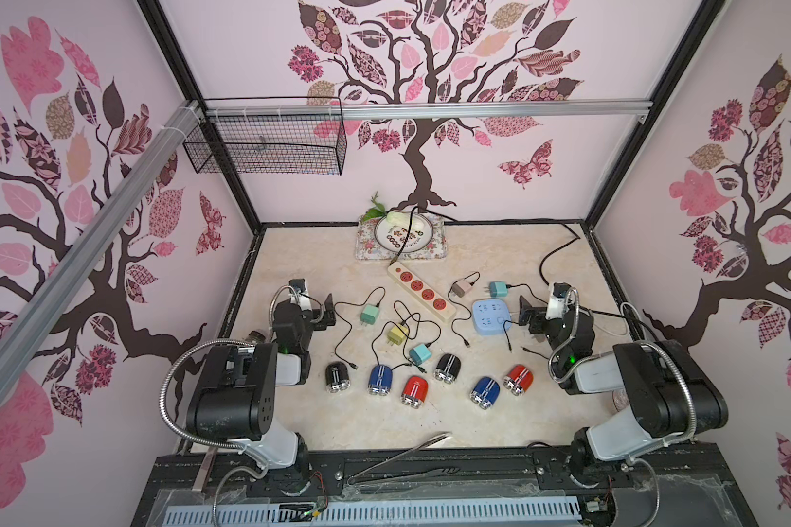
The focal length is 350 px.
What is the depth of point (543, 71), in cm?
89.8
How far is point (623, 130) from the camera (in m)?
1.04
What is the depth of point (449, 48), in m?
0.84
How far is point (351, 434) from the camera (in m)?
0.81
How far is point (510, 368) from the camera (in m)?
0.90
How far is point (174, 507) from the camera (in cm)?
71.9
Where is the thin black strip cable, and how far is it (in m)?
(447, 220), 1.252 m
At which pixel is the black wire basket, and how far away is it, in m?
(259, 136), 0.956 m
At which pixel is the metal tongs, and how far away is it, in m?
(427, 443), 0.789 m
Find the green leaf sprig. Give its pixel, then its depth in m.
(379, 211), 1.211 m
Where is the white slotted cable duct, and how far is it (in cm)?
(491, 507), 71.9 cm
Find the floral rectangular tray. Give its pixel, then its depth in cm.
(367, 247), 115.9 cm
